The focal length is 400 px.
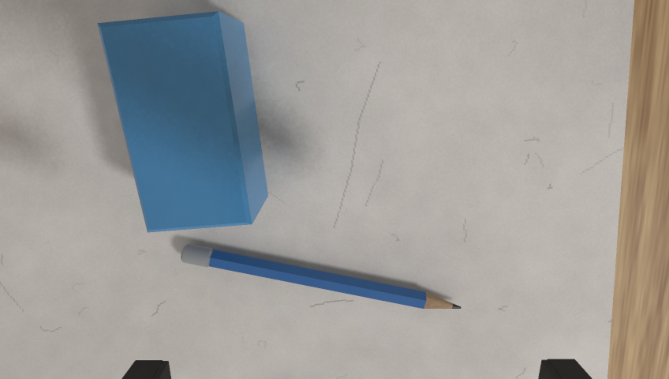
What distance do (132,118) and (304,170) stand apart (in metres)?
0.063

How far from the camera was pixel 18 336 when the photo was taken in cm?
18.1

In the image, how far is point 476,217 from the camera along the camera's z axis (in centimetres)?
16.1

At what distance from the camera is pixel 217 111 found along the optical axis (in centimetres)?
11.8

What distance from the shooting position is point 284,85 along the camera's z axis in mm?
148

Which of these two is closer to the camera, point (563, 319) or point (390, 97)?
point (390, 97)

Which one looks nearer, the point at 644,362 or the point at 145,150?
the point at 145,150

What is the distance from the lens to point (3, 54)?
0.146 m

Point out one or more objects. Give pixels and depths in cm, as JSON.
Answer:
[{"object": "pencil", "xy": [311, 278], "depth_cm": 16.2}, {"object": "block", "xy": [188, 118], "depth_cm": 11.9}]

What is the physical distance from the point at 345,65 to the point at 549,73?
0.074m

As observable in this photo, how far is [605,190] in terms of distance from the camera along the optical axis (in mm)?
157

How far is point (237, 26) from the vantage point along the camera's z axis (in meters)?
0.131

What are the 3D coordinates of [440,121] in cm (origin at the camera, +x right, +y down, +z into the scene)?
(4.0, -2.5, 15.1)

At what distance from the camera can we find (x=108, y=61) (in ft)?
0.376

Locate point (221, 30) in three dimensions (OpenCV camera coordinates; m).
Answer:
(-0.032, -0.045, 0.113)

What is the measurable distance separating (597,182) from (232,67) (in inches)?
5.58

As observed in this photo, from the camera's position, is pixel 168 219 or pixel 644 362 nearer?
pixel 168 219

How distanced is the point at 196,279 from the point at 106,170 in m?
0.057
